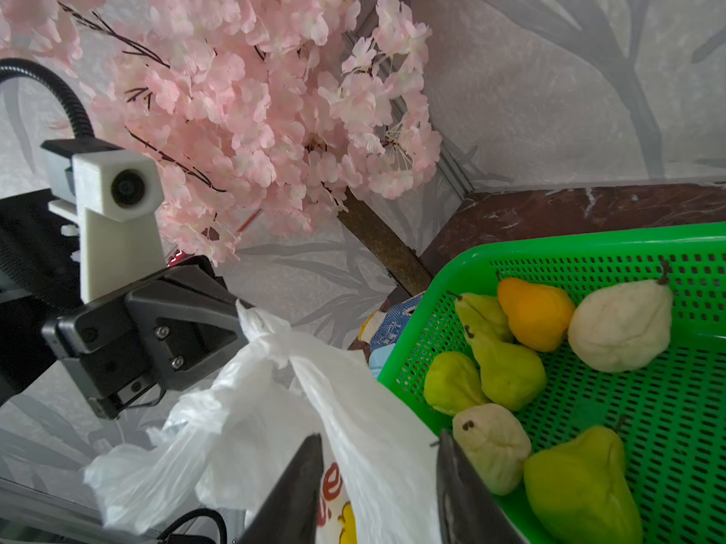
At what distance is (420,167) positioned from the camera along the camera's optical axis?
14.25 inches

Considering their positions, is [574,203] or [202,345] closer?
[202,345]

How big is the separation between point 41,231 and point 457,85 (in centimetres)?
58.5

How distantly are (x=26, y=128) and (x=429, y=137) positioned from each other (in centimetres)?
61.7

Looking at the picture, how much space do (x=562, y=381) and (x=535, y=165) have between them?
39.2 centimetres

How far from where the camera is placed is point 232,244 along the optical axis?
1.285 ft

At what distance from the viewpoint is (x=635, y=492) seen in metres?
0.228

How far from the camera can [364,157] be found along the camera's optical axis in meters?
0.431

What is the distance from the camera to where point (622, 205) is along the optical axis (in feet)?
1.302

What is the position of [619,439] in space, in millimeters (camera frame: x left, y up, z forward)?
(-211, -128, 241)

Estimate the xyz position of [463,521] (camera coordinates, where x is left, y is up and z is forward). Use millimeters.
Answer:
(-22, -51, 66)

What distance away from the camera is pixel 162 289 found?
0.622 feet

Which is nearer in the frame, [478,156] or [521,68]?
[521,68]

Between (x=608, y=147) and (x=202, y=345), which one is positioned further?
(x=608, y=147)

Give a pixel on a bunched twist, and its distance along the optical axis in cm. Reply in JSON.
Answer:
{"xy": [267, 338], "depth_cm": 14.9}

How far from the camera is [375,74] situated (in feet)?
0.953

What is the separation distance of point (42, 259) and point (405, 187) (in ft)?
1.045

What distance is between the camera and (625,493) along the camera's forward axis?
207 millimetres
